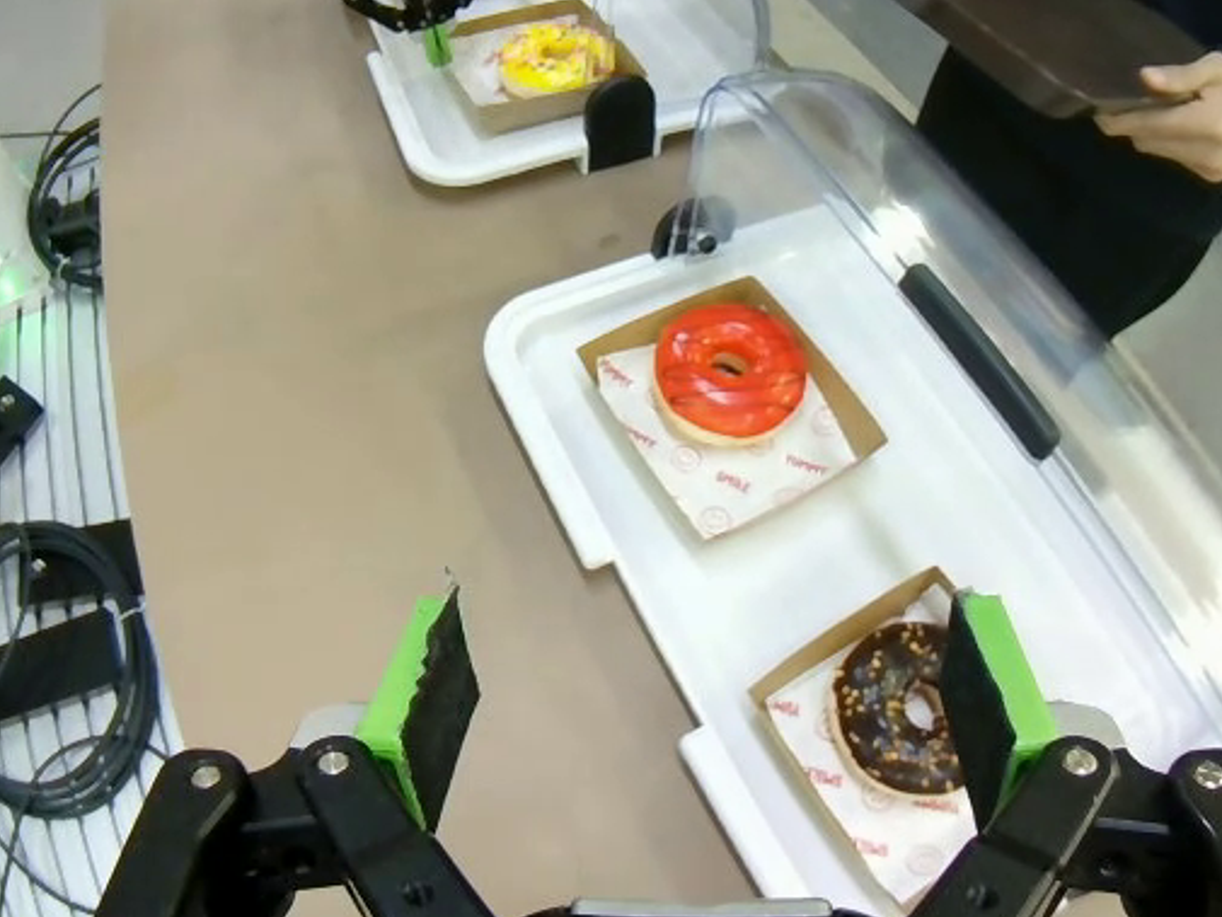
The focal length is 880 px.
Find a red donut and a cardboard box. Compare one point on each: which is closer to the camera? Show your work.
Red donut: pixel (727, 359), depth ≈ 51.1 cm
Cardboard box: pixel (502, 112), depth ≈ 63.0 cm
Compare the depths: 51.1 < 63.0
Closer: red donut
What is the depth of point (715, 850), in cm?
38.6
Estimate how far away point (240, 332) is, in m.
0.527
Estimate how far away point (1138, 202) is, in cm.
62.4
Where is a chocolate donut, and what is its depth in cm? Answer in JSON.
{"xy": [894, 666], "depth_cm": 41.4}
